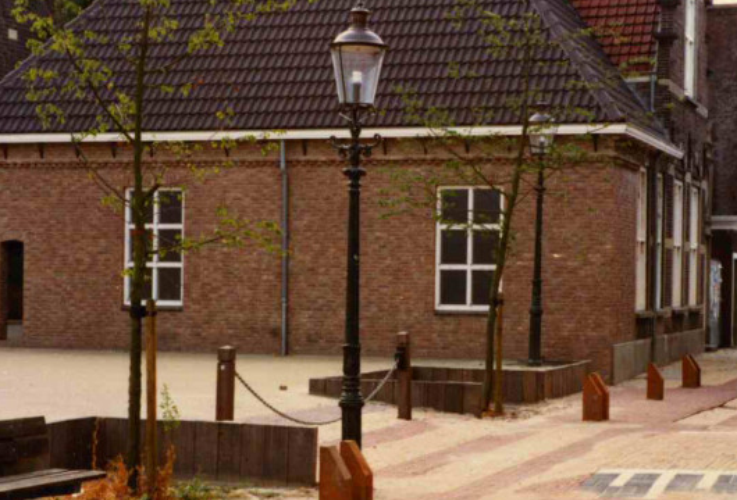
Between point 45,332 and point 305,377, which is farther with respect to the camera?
point 45,332

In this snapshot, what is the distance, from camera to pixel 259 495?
499 inches

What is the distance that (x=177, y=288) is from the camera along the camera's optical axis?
30296 mm

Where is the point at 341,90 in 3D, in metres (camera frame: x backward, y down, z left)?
(-13.27, -1.45, 0.25)

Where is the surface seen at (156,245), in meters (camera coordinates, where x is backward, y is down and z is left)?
(-29.44, -0.10, 4.28)

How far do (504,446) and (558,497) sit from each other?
3759mm

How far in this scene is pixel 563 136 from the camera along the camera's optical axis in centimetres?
2684

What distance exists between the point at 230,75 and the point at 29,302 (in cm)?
641

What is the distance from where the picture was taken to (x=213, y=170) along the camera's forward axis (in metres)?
14.2

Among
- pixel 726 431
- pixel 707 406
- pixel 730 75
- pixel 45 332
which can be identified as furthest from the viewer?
pixel 730 75

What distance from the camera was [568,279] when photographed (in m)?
27.2

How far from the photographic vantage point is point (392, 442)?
54.0ft

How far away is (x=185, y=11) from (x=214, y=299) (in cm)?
658

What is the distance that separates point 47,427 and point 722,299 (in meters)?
29.8

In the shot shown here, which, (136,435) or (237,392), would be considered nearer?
(136,435)

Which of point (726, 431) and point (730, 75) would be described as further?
point (730, 75)

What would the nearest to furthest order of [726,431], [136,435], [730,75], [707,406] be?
1. [136,435]
2. [726,431]
3. [707,406]
4. [730,75]

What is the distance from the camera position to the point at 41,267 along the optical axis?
30765 millimetres

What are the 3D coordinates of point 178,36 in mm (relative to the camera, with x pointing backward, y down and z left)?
(-31212, -4552, 4046)

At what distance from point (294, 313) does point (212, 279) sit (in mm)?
1890

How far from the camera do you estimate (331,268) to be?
28.9 m

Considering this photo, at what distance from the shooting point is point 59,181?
30.6 m

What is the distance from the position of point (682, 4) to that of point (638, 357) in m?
8.17
